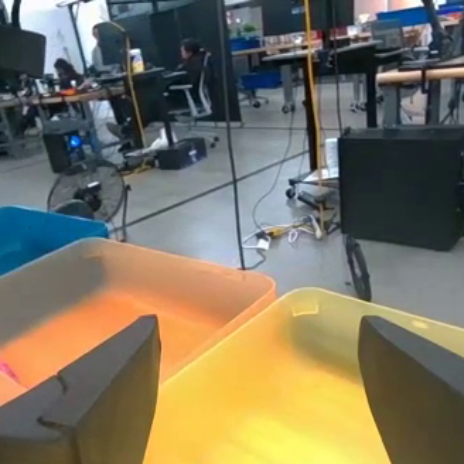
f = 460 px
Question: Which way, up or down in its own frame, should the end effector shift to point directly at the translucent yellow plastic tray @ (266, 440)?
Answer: down

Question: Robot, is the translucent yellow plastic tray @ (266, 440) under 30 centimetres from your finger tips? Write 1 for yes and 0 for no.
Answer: 1

